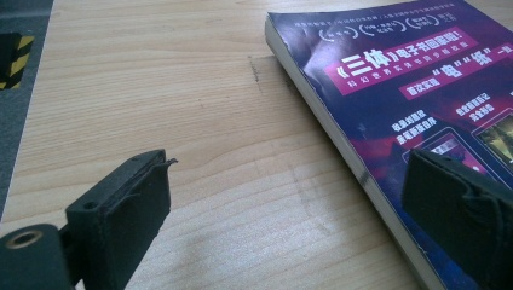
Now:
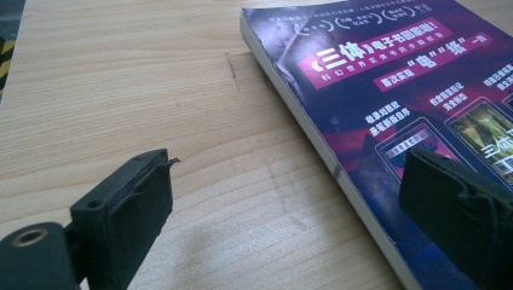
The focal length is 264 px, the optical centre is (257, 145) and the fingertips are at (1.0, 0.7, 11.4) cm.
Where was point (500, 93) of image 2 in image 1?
out of view
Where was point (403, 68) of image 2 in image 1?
[428, 77]
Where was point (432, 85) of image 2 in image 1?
[458, 95]
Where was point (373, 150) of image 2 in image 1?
[401, 158]
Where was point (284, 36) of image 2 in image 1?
[310, 42]
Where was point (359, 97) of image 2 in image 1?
[386, 104]
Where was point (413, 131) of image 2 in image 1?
[439, 140]
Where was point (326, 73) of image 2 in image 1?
[351, 79]
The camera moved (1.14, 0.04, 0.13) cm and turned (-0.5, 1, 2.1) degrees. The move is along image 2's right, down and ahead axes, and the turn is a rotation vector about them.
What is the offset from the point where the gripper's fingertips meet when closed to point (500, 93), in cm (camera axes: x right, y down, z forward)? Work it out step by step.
Match in image 1: out of view, so can't triangulate
Estimated depth ≈ 16.0 cm
Right of the camera ≈ 14.9 cm
Down from the camera ≈ -3.2 cm
Offset = (right, down, depth) - fingertips = (14.9, -3.2, 16.0) - (1.0, 0.7, 11.4) = (13.9, -3.9, 4.6) cm
Between the fingers? no
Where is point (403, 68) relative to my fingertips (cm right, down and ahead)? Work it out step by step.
Match in image 1: (428, 77)
Lens distortion: small
With the camera's turn undone = (428, 77) rotated by (0.5, -1, -2.1) degrees = (419, 69)
Disparity in x = 419 - 403 = 16 px
Pixels from centre = 419 - 257 = 162 px
Depth = (focal length * move right - pixels from centre * move ahead) / disparity = (264 * 1.14 - 162 * 0.13) / 16 = (300.96 - 21.06) / 16 = 279.9 / 16 = 17.5 cm
Right of the camera ≈ 9.8 cm
Down from the camera ≈ -5.2 cm
Offset = (right, down, depth) - fingertips = (9.8, -5.2, 17.5) - (1.0, 0.7, 11.4) = (8.8, -5.9, 6.1) cm
Between the fingers? no
